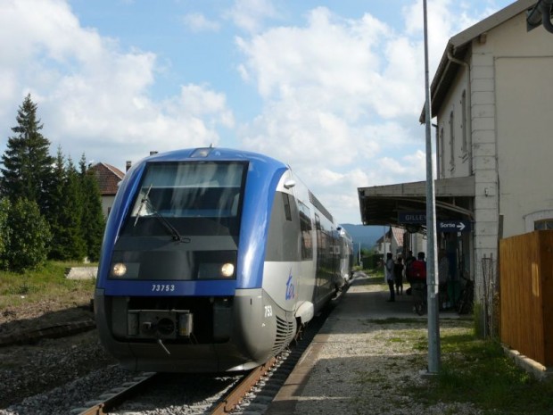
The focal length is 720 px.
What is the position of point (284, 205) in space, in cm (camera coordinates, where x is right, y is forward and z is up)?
(12, 979, 2)

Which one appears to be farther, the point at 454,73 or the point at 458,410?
the point at 454,73

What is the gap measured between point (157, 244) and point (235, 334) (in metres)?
1.42

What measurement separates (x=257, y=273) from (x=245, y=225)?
627 mm

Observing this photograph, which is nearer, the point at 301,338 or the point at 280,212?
the point at 280,212

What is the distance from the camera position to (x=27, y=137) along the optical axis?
221 feet

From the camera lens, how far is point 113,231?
8.70m

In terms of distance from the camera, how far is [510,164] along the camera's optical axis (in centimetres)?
1747

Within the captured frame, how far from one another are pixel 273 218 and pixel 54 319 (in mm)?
11858

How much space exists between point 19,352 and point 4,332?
3.47m

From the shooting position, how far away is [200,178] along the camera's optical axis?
9141mm

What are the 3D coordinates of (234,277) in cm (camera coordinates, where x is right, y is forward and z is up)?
(-47, 804, -78)

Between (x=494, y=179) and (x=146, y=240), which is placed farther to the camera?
(x=494, y=179)

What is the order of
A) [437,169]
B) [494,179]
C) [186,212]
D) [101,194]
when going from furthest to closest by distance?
[101,194] → [437,169] → [494,179] → [186,212]

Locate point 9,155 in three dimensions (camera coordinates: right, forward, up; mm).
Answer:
(-24633, 66188, 4770)

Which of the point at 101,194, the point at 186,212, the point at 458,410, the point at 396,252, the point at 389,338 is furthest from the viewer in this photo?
the point at 101,194

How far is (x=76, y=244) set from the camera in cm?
5888

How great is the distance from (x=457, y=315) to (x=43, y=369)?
10.5 metres

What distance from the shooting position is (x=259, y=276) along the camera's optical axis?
830 cm

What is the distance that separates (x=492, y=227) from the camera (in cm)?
1723

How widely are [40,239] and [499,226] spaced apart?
1329 inches

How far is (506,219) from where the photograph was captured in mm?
17312

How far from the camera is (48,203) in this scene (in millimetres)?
64312
